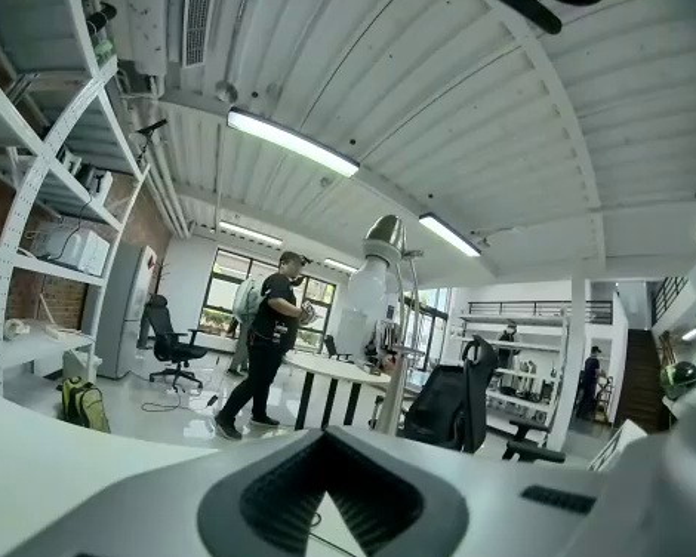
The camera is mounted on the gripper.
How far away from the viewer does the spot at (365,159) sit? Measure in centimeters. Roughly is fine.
Roughly 237 centimeters from the viewpoint.
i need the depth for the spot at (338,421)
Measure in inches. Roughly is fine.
Estimated at 90 inches.
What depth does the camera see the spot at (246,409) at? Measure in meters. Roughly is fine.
The spot at (246,409) sits about 1.98 meters away.
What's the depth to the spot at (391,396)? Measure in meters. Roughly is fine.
Approximately 0.33 meters.
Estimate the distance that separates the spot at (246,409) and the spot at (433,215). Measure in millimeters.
Best guess: 3045 millimeters.
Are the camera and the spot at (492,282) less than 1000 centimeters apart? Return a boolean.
True
